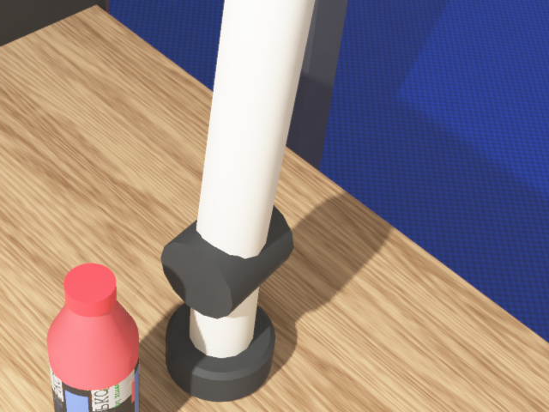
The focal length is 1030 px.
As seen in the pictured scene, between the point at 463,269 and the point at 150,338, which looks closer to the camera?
the point at 150,338

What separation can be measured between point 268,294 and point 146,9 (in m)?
1.89

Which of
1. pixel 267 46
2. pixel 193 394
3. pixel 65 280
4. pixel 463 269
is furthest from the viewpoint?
pixel 463 269

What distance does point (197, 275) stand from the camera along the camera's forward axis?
0.67 metres

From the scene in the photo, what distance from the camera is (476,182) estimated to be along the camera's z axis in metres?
2.27

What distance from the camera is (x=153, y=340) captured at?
78.8cm

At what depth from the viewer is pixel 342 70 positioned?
2.50m

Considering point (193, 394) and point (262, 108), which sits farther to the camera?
point (193, 394)

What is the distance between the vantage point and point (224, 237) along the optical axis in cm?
64.7

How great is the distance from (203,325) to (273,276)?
0.440 ft

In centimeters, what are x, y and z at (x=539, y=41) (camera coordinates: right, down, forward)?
(68.7, -42.5, 266.3)

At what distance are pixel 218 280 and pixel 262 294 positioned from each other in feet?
0.57

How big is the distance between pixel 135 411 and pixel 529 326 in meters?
1.44

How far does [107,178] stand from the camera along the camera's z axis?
903 mm

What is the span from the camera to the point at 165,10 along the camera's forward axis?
260.5cm

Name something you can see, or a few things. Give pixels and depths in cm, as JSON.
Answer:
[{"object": "bottle", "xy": [93, 346], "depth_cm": 61.4}]

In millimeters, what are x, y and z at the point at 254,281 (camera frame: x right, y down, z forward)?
(-13, 49, 674)

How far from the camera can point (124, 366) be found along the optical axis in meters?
0.63
